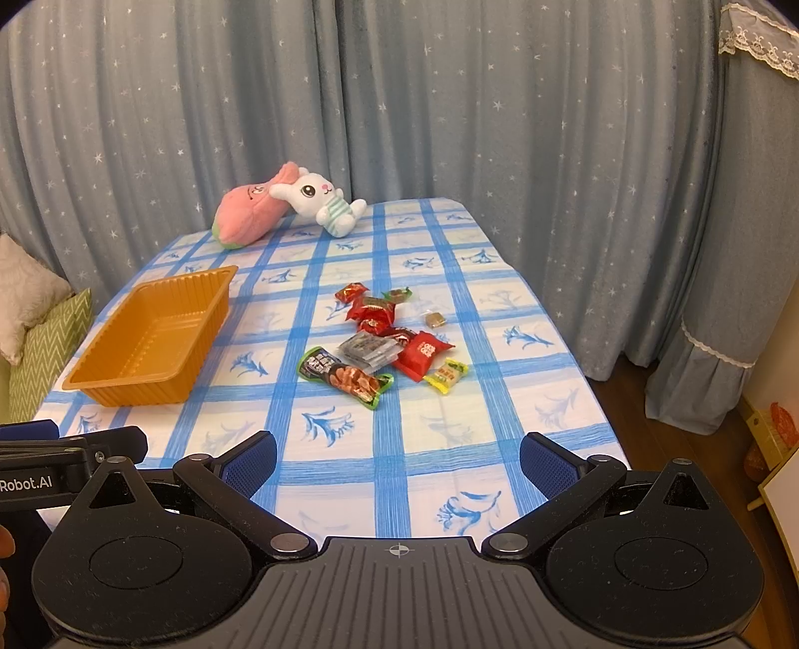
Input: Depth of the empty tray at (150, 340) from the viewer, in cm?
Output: 52.3
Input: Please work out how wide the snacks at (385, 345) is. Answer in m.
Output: 0.042
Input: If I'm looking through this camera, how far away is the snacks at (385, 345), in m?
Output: 0.413
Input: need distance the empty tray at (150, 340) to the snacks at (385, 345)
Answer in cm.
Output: 41.3
